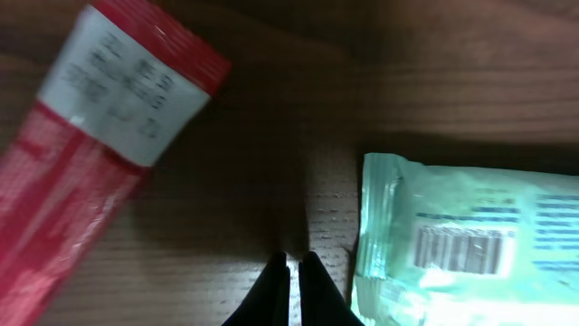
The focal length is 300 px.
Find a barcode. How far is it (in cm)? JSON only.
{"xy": [453, 249], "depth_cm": 8.5}
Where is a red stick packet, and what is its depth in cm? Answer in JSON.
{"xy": [137, 73], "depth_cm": 6.9}
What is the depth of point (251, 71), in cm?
8.1
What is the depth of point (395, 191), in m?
0.088
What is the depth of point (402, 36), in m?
0.083
